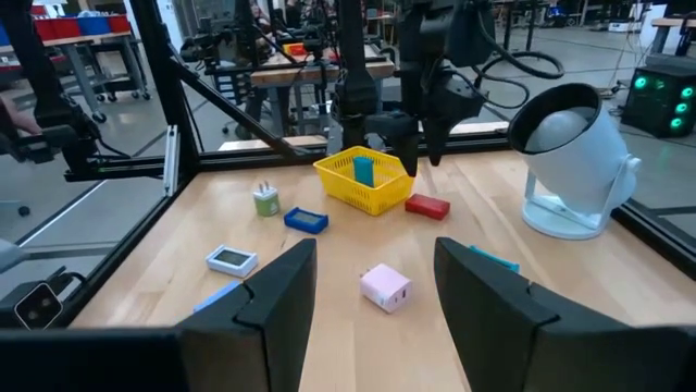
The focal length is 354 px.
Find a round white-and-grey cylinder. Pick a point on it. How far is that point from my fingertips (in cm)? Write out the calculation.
Where the fingertips would meet: at (380, 253), depth ≈ 10.9 cm
Round white-and-grey cylinder: at (571, 164), depth ≈ 41.5 cm
Forward = object depth − fingertip depth = 41.5 − 10.9 = 30.6 cm
Right of the fingertips ≈ 25.6 cm
Down from the fingertips ≈ -5.4 cm
Total distance = √(forward² + right² + down²) = √(30.6² + 25.6² + (-5.4)²) = 40.3 cm
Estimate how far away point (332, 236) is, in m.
0.522
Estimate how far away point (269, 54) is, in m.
2.251
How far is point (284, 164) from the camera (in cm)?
77.1
